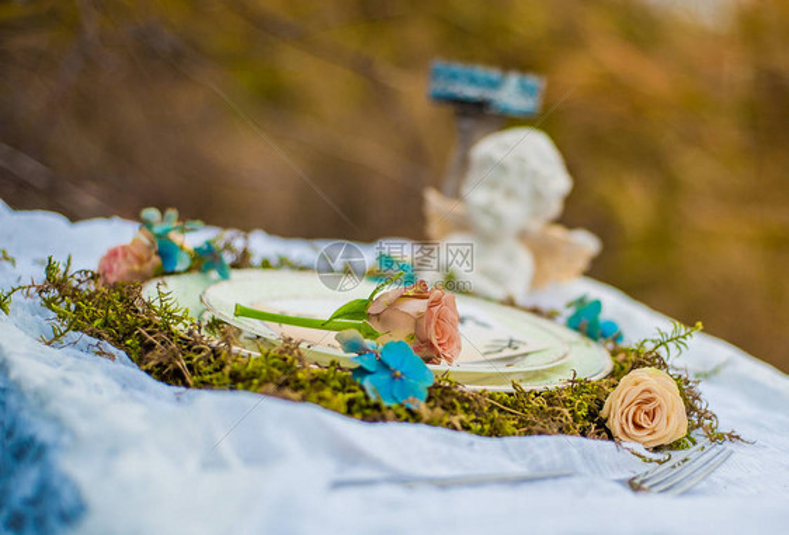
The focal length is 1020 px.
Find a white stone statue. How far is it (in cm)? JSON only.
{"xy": [511, 216], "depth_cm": 86.0}
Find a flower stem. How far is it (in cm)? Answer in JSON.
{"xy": [308, 322], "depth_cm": 50.9}
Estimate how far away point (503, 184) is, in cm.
85.0
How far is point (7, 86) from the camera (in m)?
1.26
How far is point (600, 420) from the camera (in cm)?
50.0
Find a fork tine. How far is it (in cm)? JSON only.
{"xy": [675, 466], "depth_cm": 47.5}
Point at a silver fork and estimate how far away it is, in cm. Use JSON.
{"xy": [643, 482], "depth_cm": 45.3}
